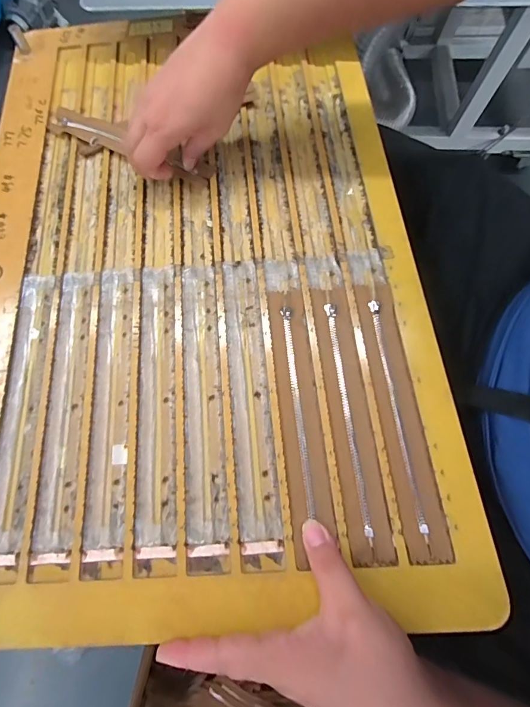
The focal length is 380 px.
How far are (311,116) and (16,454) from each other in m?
0.471

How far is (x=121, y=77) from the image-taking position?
1.434 feet

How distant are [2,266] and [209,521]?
1.056 feet

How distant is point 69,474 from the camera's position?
12.27 inches

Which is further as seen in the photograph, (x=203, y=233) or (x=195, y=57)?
(x=203, y=233)

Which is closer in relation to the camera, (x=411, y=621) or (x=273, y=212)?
(x=411, y=621)

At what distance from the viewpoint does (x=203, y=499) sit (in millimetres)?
315

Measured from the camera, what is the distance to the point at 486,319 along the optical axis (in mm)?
446

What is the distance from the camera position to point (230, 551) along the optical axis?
0.302 meters

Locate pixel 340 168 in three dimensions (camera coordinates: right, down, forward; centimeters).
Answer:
(8.0, -20.8, 41.4)

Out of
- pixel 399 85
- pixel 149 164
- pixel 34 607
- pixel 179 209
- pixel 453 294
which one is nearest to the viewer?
pixel 34 607

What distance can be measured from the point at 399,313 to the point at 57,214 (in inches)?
14.57

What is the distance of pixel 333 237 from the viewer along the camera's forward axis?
15.12 inches

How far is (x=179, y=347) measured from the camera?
34.5 centimetres

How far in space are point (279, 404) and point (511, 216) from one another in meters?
0.369

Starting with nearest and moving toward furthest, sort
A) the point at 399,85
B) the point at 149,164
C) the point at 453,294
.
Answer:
1. the point at 149,164
2. the point at 453,294
3. the point at 399,85

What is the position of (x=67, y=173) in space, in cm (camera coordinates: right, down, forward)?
(-22.9, -21.0, 39.3)

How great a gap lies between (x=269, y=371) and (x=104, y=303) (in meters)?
0.175

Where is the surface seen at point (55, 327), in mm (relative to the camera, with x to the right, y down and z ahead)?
(-208, -28, 345)

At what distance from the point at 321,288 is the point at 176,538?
253mm

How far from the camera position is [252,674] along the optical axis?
0.850 feet

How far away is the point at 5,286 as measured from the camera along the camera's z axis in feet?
1.146
